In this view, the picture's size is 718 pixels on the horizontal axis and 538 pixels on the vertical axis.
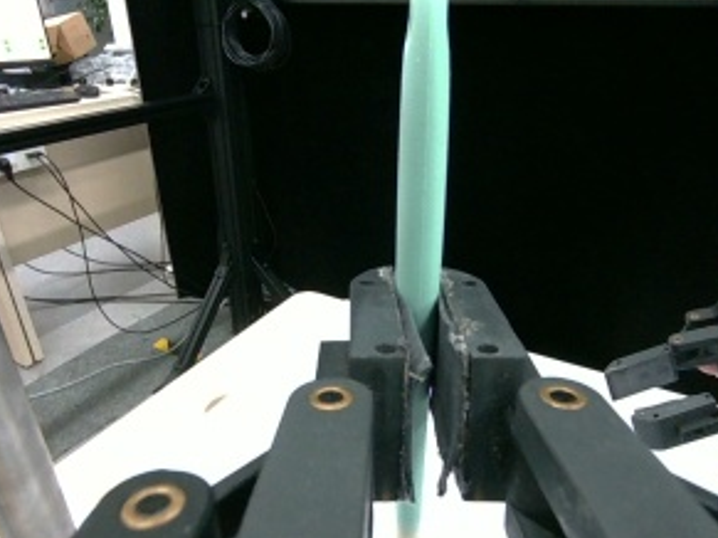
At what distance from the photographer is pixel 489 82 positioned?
3.814ft

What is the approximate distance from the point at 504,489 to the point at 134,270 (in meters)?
2.478

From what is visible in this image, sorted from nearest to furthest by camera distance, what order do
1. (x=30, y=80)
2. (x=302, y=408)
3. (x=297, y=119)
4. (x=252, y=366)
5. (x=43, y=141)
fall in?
(x=302, y=408), (x=252, y=366), (x=43, y=141), (x=297, y=119), (x=30, y=80)

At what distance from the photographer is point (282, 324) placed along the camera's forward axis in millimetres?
705

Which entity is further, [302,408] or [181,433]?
[181,433]

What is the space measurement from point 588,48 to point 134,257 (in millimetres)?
1935

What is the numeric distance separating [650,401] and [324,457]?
56.9 centimetres

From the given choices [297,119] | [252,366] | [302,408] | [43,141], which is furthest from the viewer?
[297,119]

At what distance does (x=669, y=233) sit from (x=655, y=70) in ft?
1.070

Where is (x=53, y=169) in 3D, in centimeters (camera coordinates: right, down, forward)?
(-91.1, -29.8, 160.9)

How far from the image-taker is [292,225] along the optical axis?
1.622m

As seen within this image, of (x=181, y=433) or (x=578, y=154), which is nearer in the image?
(x=181, y=433)

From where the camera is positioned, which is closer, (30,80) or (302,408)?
(302,408)

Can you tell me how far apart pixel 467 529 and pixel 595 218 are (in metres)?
0.916

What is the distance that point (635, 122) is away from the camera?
1047mm

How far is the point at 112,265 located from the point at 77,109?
35.40 inches

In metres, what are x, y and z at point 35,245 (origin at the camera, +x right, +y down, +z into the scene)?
(-1.004, -0.073, 1.678)

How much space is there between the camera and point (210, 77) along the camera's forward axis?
140.4cm

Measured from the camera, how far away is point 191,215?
5.342 feet

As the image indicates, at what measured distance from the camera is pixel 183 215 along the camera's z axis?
162.1 centimetres

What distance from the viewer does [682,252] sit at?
1092 millimetres

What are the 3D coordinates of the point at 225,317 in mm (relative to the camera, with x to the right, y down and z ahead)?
(-476, 173, 1927)

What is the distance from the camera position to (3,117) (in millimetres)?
1467
